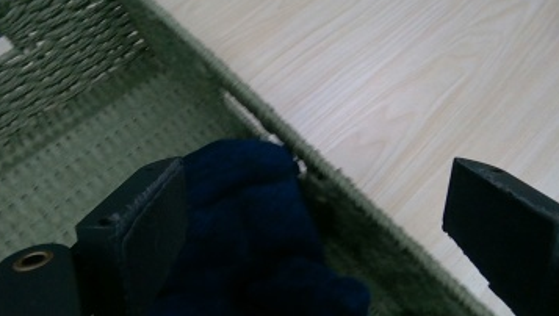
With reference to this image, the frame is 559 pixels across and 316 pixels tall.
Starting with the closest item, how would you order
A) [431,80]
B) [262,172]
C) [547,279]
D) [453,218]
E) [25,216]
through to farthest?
[547,279] → [453,218] → [262,172] → [25,216] → [431,80]

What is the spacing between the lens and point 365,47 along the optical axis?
33.9 cm

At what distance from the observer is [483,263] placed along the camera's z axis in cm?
8.1

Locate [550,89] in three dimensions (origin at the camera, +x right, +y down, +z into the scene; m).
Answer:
(0.255, -0.064, 0.312)

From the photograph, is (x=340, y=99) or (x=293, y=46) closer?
(x=340, y=99)

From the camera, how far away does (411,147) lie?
29.3 cm

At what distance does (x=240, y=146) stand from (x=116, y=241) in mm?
84

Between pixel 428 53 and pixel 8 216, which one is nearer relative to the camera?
pixel 8 216

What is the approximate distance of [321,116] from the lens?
31.0 cm

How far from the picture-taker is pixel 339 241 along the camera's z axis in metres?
0.250

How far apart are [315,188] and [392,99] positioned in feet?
0.534

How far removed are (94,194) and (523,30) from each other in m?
0.440

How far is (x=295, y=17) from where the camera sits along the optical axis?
0.359 meters

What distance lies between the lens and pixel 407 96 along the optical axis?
31.4 cm

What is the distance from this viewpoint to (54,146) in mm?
304

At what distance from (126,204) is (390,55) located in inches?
12.57

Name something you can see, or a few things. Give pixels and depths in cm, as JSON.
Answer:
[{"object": "dark blue cloth", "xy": [260, 241], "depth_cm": 15.3}]

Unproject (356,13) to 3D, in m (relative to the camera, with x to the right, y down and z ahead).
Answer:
(0.082, -0.155, 0.358)
